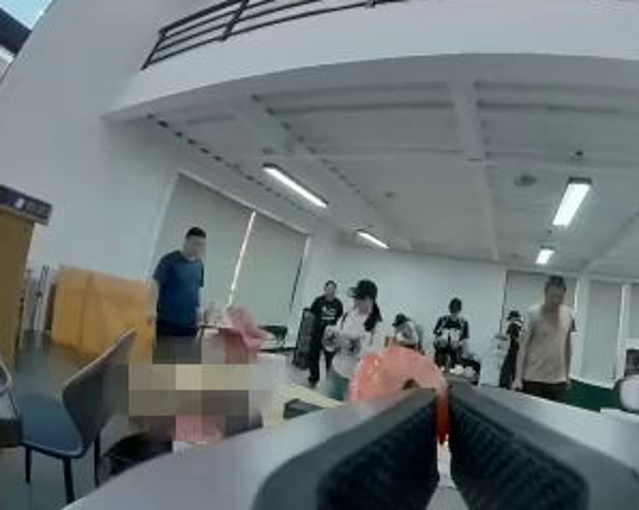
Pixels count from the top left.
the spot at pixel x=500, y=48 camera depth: 3.8ft
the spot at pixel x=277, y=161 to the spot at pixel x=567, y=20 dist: 11.2ft
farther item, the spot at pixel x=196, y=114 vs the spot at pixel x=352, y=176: the spot at pixel x=352, y=176
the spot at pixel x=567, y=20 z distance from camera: 3.2ft
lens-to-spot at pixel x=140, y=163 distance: 12.9ft
